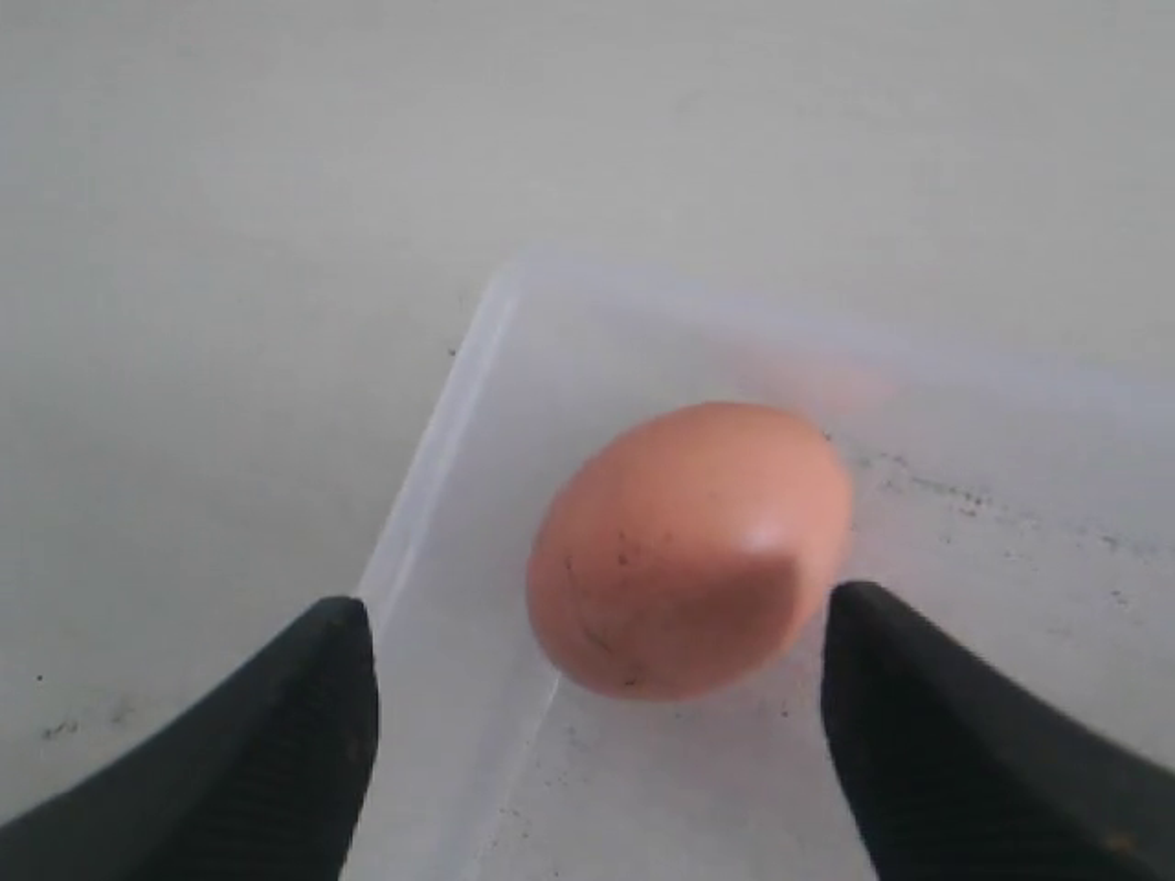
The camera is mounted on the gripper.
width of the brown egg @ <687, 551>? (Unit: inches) About 2 in
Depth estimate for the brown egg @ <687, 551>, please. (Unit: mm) About 137 mm
